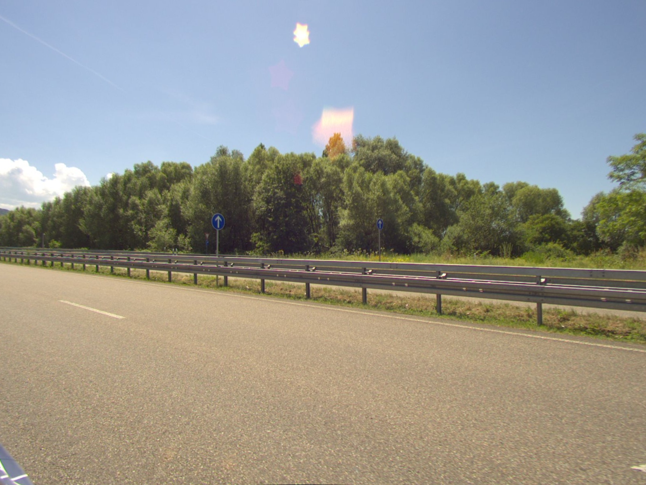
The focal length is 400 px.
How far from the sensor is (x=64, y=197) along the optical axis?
7117 cm

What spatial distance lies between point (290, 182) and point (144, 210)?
28728 mm

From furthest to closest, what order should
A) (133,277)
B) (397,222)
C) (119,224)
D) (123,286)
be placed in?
(119,224)
(397,222)
(133,277)
(123,286)

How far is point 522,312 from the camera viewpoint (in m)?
8.41

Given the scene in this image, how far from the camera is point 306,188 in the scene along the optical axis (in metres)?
45.4

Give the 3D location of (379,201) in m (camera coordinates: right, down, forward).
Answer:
(5.75, -4.07, 41.27)

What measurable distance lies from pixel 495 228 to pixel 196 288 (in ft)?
125

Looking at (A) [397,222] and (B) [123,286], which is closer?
(B) [123,286]

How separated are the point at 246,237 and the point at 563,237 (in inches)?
1556

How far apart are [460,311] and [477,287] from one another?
3.09 feet

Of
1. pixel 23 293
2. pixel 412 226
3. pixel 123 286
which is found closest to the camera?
pixel 23 293

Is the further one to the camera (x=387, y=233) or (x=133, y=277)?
(x=387, y=233)

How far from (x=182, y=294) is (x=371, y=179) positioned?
34039 mm

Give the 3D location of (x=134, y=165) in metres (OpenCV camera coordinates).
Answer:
(-32.04, -12.76, 67.14)

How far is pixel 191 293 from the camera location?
12130 millimetres

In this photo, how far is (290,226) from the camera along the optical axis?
142ft

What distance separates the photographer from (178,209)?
56.7 m

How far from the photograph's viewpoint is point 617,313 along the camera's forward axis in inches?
305

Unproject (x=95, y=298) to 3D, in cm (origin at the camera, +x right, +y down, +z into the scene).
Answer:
(-617, 148, 1069)

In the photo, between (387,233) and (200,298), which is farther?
(387,233)

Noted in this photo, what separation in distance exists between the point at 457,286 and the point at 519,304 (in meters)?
1.54

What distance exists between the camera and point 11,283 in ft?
50.3

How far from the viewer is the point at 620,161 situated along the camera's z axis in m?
22.3
